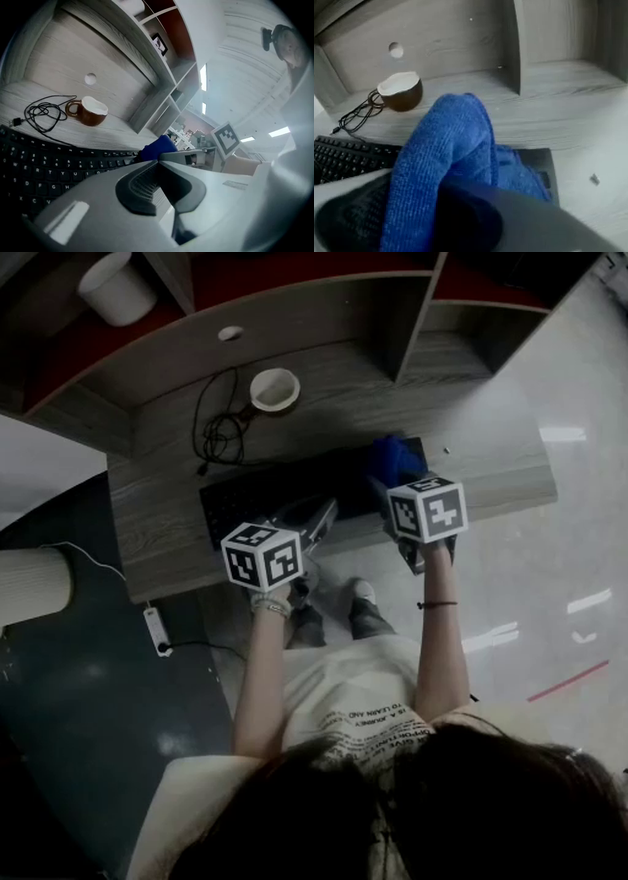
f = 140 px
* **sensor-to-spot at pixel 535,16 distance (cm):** 29.3
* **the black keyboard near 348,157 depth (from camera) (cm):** 18.0
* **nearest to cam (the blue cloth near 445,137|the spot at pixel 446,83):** blue cloth near 445,137
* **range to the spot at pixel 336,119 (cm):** 31.4
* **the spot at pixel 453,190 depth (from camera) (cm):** 8.2
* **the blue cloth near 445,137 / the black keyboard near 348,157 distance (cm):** 20.9
